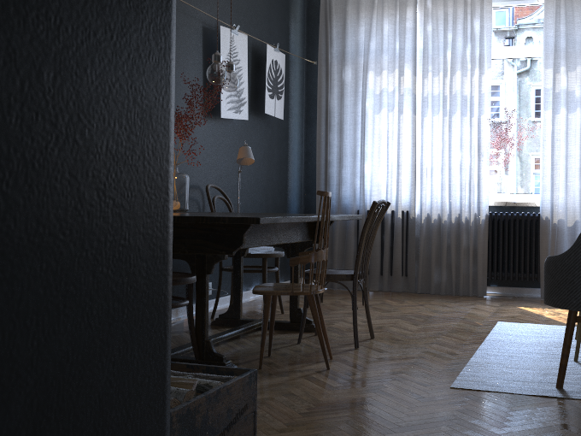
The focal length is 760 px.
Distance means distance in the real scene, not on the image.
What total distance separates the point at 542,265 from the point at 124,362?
5576 millimetres

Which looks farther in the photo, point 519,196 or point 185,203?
point 519,196

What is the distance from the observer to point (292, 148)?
7.07 m

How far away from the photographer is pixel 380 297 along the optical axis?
6423 mm

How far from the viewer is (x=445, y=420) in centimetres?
276

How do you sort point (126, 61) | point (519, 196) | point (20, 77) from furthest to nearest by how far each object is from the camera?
1. point (519, 196)
2. point (126, 61)
3. point (20, 77)

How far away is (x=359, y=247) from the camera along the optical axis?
13.7ft

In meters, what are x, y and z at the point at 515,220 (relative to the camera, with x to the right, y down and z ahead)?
(2.00, 0.03, 6.62)

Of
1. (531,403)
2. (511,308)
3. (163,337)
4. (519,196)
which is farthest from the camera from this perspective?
(519,196)

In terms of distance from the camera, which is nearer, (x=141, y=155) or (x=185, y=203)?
(x=141, y=155)

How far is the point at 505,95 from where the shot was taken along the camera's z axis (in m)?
6.84

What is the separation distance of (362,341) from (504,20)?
386 centimetres

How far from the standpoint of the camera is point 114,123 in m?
1.33

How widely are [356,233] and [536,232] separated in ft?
5.31

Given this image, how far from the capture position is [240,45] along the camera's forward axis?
5756 millimetres

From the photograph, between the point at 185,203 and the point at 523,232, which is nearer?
the point at 185,203

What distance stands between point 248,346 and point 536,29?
429 centimetres

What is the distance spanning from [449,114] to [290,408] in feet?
14.0

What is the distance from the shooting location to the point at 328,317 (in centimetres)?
528

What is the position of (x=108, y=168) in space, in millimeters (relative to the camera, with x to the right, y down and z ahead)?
(-309, -84, 1312)

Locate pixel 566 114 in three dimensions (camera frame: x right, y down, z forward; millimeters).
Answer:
(2330, -868, 6254)

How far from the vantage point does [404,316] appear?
534 cm

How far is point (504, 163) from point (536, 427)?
427cm
